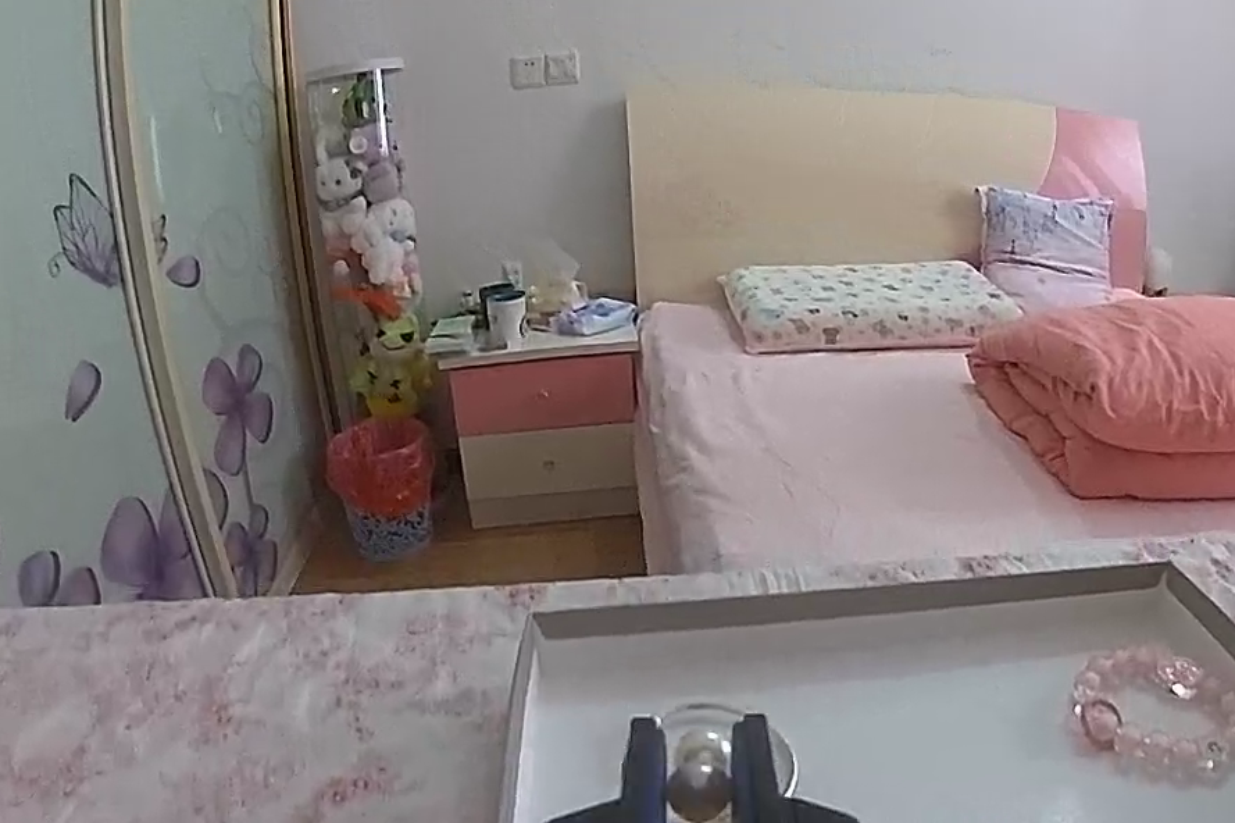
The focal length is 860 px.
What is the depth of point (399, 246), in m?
1.932
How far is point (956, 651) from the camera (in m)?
0.393
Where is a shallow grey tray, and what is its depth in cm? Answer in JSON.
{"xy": [913, 698], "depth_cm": 36.7}
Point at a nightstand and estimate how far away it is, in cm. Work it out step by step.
Position in the image: (543, 416)
Edges: (536, 332), (552, 520)
Span in pixels = √((552 - 536)² + (520 - 332)²) = 189 px
True span ≈ 46.8 cm
Distance from the camera = focal length · true span / span in pixels = 860 · 46.8 / 189 = 213.0 cm
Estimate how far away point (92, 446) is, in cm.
112.4
